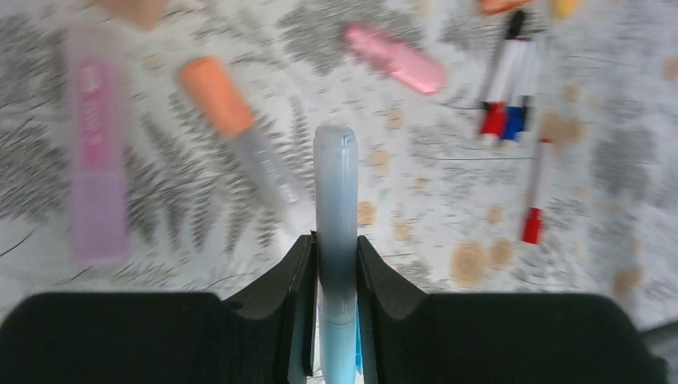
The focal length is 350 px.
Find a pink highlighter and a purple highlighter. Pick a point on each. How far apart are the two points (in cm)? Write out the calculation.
Pink highlighter: pixel (382, 50), depth: about 24.4 cm
Purple highlighter: pixel (93, 42), depth: about 17.8 cm
Difference across the image: about 16.1 cm
Depth difference = 24.4 - 17.8 = 6.6 cm
Straight-line distance = sqrt(difference across the image^2 + depth difference^2) = sqrt(16.1^2 + 6.6^2) = 17.4 cm
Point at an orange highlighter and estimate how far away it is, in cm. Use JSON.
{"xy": [205, 80], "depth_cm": 18.7}
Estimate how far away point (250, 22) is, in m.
0.214
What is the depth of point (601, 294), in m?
0.396
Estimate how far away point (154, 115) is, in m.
0.191
